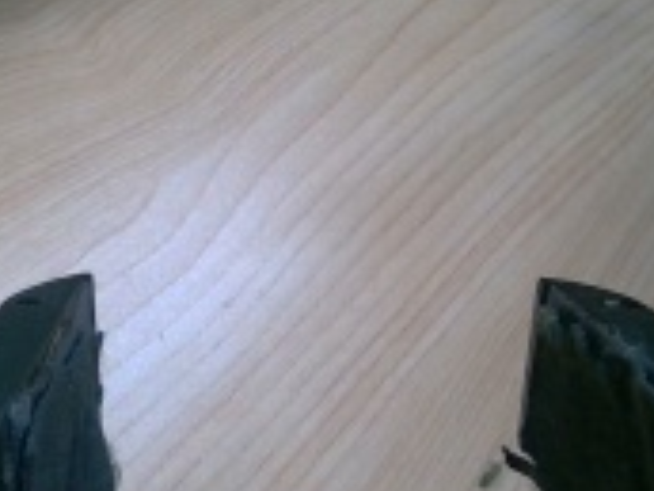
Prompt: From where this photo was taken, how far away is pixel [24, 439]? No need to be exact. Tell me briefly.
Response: Its depth is about 72 mm.

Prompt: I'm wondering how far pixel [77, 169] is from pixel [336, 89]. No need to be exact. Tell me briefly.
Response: I'd say 87 mm.

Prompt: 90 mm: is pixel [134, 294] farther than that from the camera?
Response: yes

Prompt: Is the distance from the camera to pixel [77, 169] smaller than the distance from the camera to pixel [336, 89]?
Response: yes

